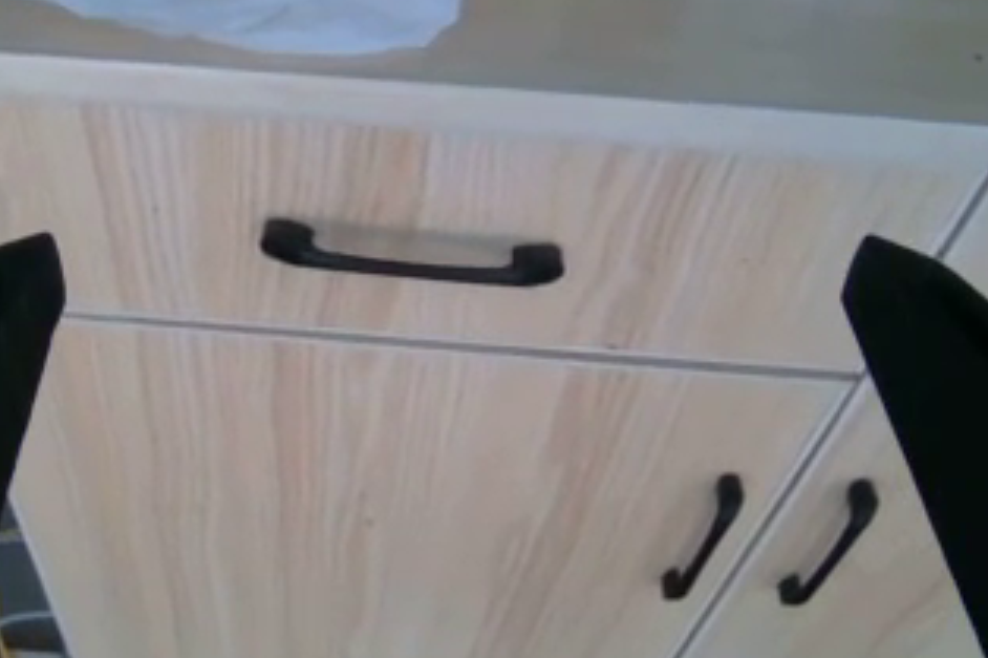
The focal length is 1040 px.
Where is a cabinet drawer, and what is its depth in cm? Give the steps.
Pixel: (363, 530)
Endpoints: (37, 553), (699, 604)
Apparent span = sqrt((699 - 37)^2 + (604 - 553)^2) = 664 px
Actual span ≈ 43.6 cm
Distance from the camera = focal length * actual span / apparent span = 1040 * 43.6 / 664 = 68.3 cm
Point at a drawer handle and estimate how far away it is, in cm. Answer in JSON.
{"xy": [294, 247], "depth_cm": 44.3}
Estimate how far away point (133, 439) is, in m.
0.577
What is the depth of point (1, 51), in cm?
39.1
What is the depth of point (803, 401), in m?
0.522
